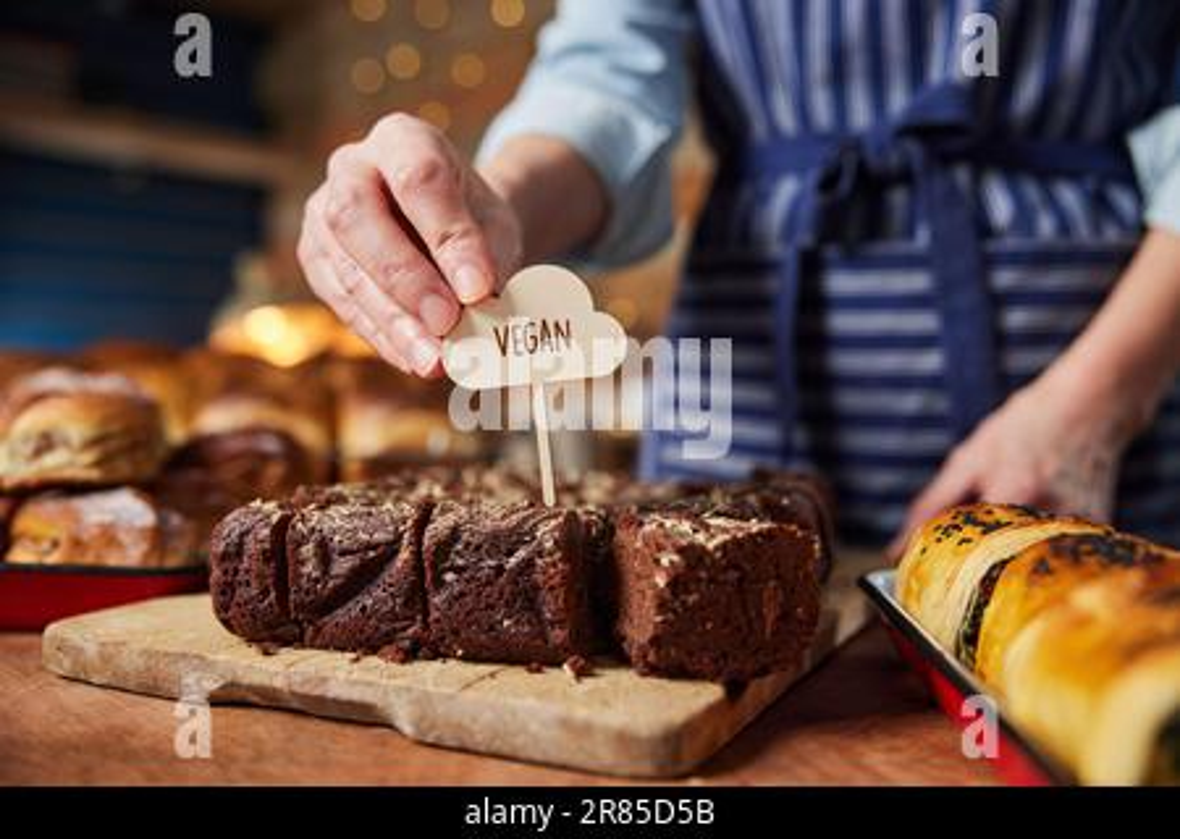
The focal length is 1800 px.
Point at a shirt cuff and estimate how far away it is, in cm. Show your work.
Position in the image: (607, 156)
Opposite edges: (528, 85), (664, 239)
Size in the image = √((664 − 528)² + (239 − 85)²) = 205 px
Real size ≈ 10.3 cm
Distance from the camera = focal length × real size ÷ size in the image = 1800 × 10.3 ÷ 205 = 90.4 cm
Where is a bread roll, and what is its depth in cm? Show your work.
Position in the image: (968, 559)
Opposite edges: (905, 606), (1039, 512)
Size in the image = √((1039 − 905)² + (606 − 512)²) = 164 px
Real size ≈ 5.7 cm
Distance from the camera = focal length × real size ÷ size in the image = 1800 × 5.7 ÷ 164 = 62.6 cm
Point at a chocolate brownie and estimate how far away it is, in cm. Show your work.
Position in the image: (714, 593)
Opposite edges: (620, 580), (816, 609)
Size in the image = √((816 − 620)² + (609 − 580)²) = 198 px
Real size ≈ 6.6 cm
Distance from the camera = focal length × real size ÷ size in the image = 1800 × 6.6 ÷ 198 = 60.0 cm
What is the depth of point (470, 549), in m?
0.623
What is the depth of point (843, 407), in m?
0.882
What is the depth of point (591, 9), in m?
0.916
